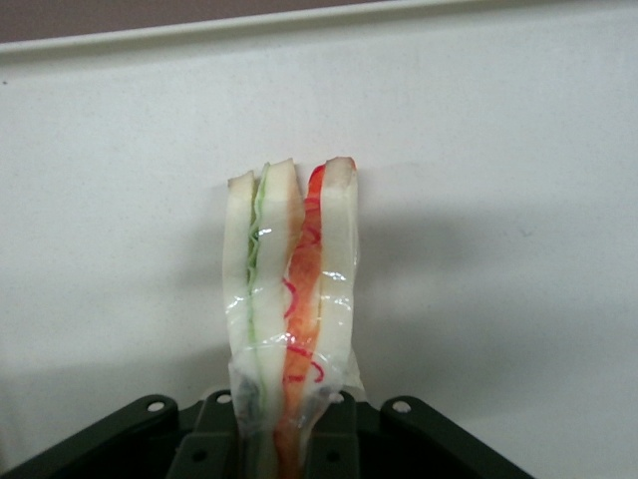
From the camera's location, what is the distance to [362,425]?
105mm

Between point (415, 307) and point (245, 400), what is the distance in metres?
0.110

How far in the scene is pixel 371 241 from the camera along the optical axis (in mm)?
186

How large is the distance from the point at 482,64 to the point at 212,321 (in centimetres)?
17.5

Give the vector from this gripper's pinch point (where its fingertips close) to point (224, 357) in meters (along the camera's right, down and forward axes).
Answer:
(-0.036, 0.003, 0.027)

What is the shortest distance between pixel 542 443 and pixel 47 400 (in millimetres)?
257

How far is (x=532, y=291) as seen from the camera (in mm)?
196

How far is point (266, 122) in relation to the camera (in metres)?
0.174

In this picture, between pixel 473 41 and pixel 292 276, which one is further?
pixel 473 41

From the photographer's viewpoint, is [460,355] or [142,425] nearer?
[142,425]

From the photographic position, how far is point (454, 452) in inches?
3.63

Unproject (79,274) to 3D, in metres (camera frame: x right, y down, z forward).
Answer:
(-0.113, 0.014, 0.179)

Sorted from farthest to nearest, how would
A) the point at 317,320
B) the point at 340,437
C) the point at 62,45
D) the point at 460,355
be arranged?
1. the point at 460,355
2. the point at 62,45
3. the point at 317,320
4. the point at 340,437

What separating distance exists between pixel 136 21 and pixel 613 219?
0.243m

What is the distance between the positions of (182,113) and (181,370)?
122mm

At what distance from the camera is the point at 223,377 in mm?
192

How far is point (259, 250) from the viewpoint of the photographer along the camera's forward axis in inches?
5.00

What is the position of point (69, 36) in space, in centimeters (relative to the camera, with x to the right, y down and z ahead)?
(-10.8, -8.9, 16.4)

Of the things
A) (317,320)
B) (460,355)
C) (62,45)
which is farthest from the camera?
(460,355)

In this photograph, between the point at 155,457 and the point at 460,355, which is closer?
the point at 155,457

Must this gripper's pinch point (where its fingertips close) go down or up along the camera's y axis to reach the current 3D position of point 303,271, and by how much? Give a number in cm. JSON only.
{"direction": "up", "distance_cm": 4.4}

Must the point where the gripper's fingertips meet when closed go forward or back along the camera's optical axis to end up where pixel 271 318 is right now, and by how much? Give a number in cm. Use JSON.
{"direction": "back", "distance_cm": 4.8}

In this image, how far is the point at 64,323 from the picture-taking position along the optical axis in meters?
0.181

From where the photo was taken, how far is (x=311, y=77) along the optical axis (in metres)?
0.173

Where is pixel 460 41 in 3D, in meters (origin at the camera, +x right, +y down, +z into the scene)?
(0.063, -0.092, 0.175)

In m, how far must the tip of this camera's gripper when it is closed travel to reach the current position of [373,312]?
0.051

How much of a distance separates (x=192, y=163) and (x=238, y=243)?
6.5cm
